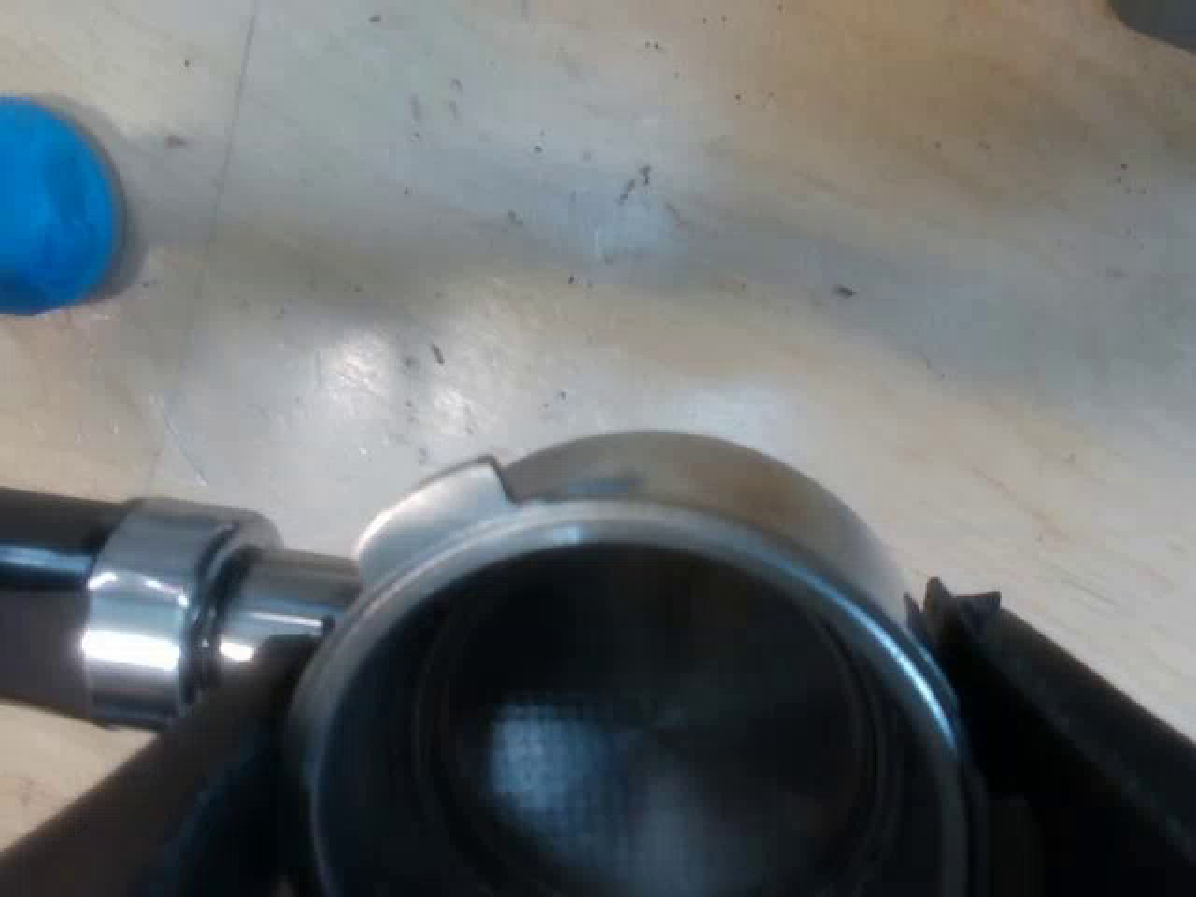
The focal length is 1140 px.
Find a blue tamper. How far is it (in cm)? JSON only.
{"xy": [47, 206], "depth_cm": 25.6}
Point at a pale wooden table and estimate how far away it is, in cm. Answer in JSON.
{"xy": [748, 225], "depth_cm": 25.9}
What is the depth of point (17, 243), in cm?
25.1
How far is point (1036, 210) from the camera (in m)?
0.251
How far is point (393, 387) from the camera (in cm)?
27.9
